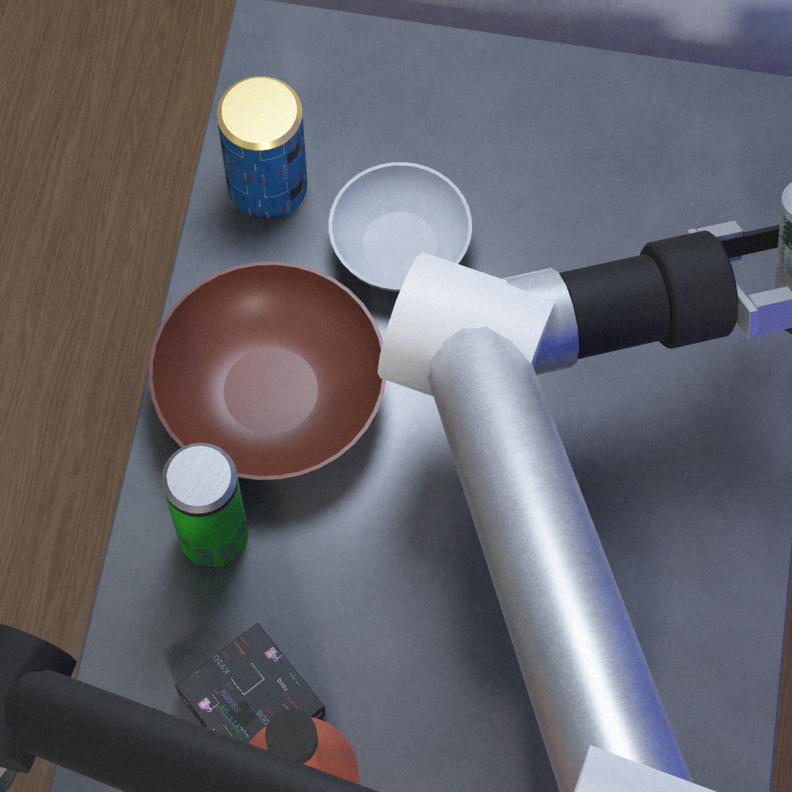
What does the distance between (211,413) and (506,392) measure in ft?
1.064

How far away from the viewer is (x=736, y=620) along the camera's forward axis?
1444 millimetres

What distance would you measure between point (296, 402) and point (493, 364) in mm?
267

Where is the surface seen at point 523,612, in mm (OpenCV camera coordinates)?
(76, 129, 1136)

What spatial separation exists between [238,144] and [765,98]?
0.465 meters

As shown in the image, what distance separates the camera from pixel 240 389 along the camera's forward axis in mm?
1509

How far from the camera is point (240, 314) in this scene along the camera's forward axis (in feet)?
4.993

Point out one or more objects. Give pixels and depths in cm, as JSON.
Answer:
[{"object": "box", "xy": [246, 687], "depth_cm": 139.3}, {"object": "can", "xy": [205, 504], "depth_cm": 133.4}]

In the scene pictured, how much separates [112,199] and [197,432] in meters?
1.110

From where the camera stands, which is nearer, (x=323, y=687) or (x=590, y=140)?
(x=323, y=687)

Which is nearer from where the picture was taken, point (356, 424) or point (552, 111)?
point (356, 424)

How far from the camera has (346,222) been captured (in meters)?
1.551

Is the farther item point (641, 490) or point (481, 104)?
point (481, 104)

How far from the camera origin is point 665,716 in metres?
1.075

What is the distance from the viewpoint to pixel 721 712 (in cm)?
141.6

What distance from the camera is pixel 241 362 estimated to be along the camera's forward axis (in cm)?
151.8

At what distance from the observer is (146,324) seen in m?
2.459

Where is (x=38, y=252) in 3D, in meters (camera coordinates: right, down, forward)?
(-0.467, -0.188, 2.498)
